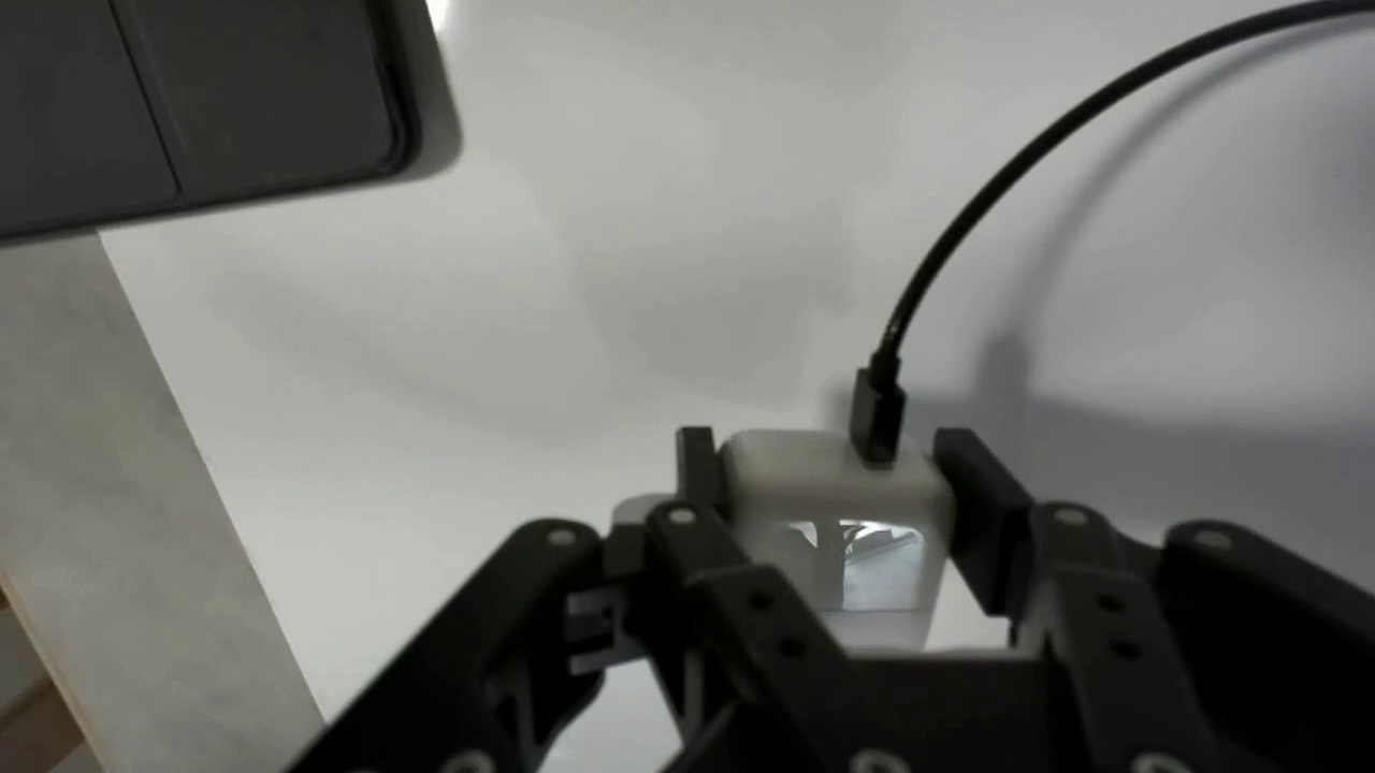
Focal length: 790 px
**Question:** Ignore everything else; how wide is the black plug at (881, 398) (metres)? Tell me briefly.
**Answer:** To fit around the black plug at (881, 398), the fingers should spread 0.011 metres.

**Question:** How long do you think the black plug at (881, 398) is (metres)? Tell me briefly.
**Answer:** Physically, the black plug at (881, 398) is about 0.022 metres in length.

